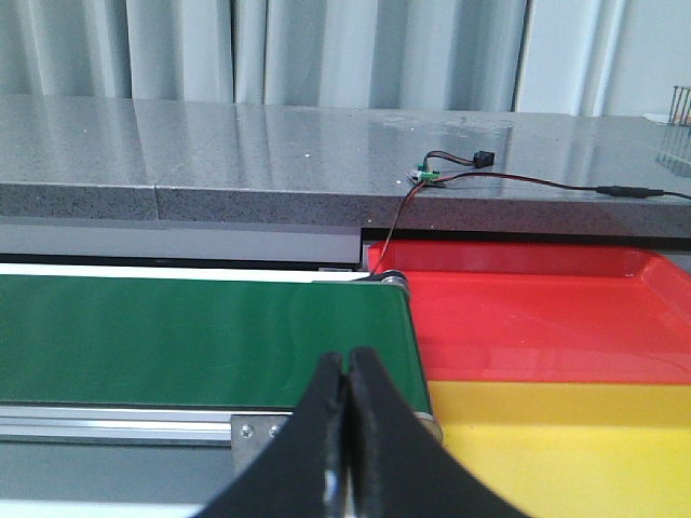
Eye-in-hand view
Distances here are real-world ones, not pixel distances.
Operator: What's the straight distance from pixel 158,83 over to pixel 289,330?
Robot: Around 36.0 inches.
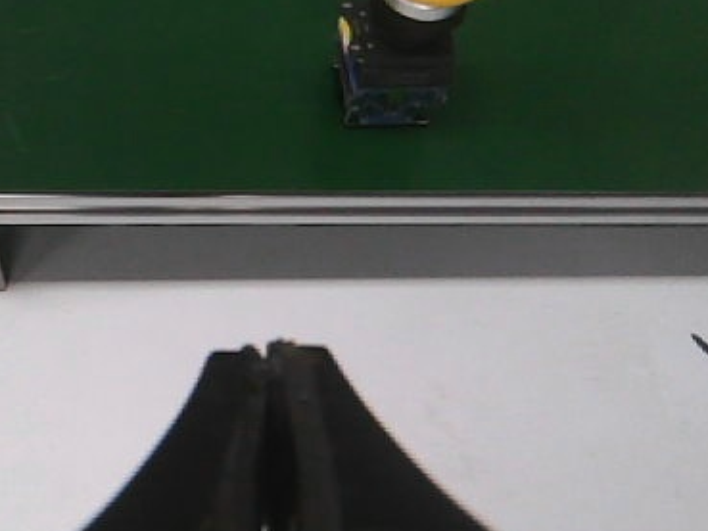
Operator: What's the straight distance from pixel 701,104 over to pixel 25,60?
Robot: Around 10.0 inches.
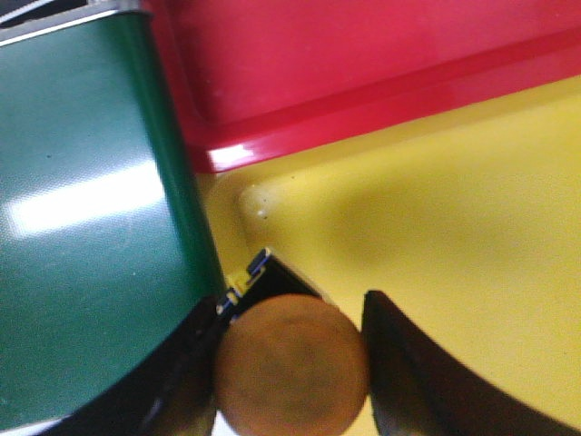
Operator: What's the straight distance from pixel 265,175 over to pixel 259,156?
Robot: Around 1.0 inches.
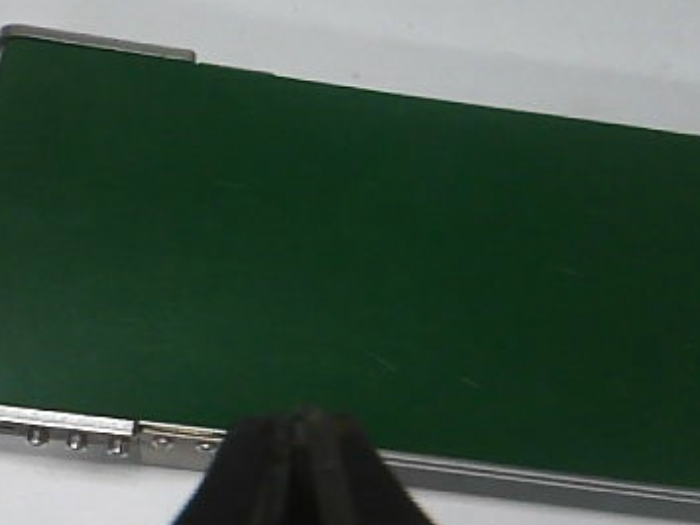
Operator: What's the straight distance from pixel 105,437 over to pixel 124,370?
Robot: Around 1.0 inches.
